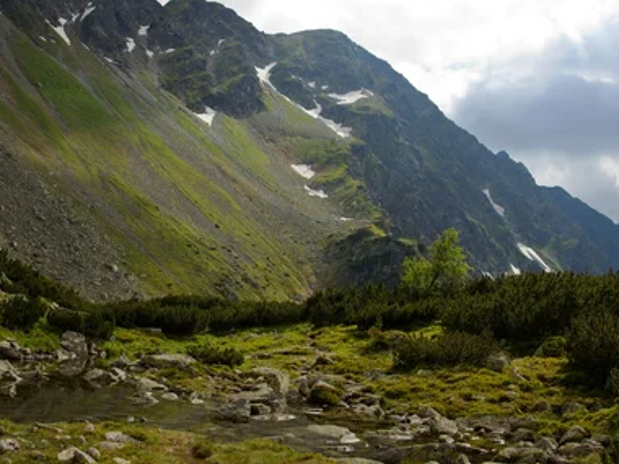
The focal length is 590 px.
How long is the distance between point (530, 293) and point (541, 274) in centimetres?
845

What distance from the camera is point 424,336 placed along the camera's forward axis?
41574 mm

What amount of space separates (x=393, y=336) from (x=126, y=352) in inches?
758

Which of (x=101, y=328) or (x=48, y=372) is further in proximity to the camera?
(x=101, y=328)

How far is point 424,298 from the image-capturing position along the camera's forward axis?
57.1 metres

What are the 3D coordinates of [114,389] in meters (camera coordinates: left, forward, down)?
(9.09, 27.85, 7.41)

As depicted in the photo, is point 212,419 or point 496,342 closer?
point 212,419

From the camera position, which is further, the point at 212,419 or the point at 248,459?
the point at 212,419

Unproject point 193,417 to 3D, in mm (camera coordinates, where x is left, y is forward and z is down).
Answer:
(4648, 23765, 7445)

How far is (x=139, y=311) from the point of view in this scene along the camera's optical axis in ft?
175

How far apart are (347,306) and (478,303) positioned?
579 inches

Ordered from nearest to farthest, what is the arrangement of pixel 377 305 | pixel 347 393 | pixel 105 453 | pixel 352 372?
pixel 105 453 < pixel 347 393 < pixel 352 372 < pixel 377 305

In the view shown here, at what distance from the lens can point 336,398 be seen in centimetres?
2842

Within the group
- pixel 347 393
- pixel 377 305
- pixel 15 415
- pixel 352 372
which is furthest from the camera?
pixel 377 305

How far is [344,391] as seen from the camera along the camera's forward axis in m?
30.1

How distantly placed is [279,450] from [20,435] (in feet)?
24.7

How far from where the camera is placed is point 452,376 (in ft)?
105

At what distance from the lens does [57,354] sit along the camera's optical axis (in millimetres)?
34108

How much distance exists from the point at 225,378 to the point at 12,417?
546 inches

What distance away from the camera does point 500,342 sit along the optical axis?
130 ft

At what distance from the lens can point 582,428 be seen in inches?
800

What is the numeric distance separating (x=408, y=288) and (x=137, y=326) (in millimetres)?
28676

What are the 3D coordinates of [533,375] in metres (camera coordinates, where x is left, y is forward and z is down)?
(-11.85, 30.94, 7.59)
